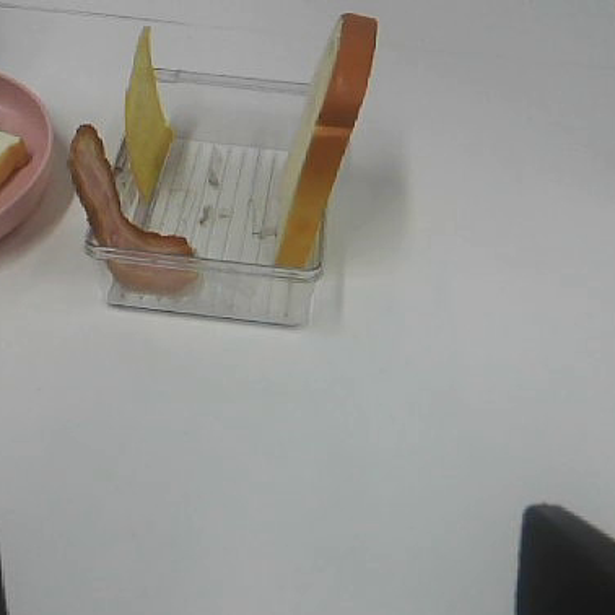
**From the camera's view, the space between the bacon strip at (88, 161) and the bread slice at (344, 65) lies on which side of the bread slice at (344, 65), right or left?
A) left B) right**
A) left

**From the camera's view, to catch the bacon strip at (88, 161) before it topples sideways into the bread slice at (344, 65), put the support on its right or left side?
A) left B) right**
B) right

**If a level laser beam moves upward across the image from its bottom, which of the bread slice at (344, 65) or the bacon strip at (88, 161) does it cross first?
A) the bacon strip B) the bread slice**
A) the bacon strip

